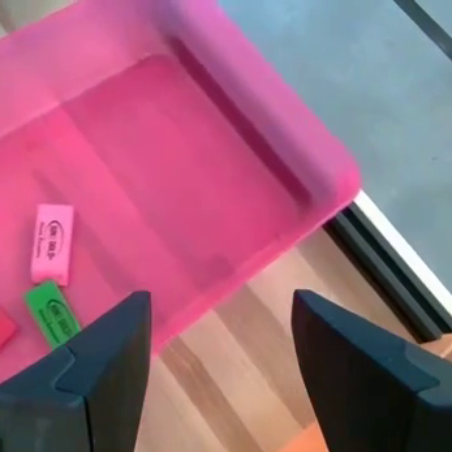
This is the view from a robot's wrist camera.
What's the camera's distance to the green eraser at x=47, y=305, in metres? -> Estimated at 0.250 metres.
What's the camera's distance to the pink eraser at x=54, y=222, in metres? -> Estimated at 0.264 metres.
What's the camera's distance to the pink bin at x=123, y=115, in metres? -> Estimated at 0.299 metres.
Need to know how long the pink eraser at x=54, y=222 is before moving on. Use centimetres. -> That's around 4.8 centimetres.
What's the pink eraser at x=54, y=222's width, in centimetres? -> Somewhere near 2.2 centimetres.
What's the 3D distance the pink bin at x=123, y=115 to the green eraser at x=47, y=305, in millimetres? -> Best guess: 141 millimetres.
